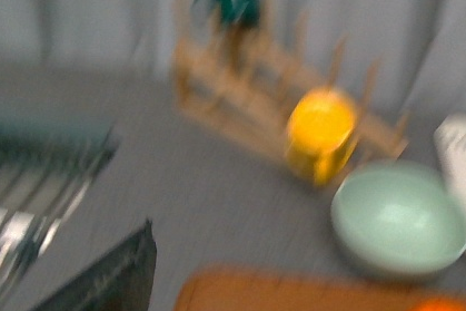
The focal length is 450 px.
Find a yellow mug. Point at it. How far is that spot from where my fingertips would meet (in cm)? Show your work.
Where the fingertips would meet: at (340, 239), depth ≈ 10.2 cm
Yellow mug: at (321, 123), depth ≈ 47.3 cm
Ahead = object depth - fingertip depth = 47.3 - 10.2 = 37.1 cm
Right of the fingertips ≈ 1.8 cm
Down from the fingertips ≈ -5.6 cm
Total distance = sqrt(ahead^2 + right^2 + down^2) = sqrt(37.1^2 + 1.8^2 + (-5.6)^2) = 37.6 cm
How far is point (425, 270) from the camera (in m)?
0.395
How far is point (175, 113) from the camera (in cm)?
59.7
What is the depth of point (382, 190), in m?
0.479
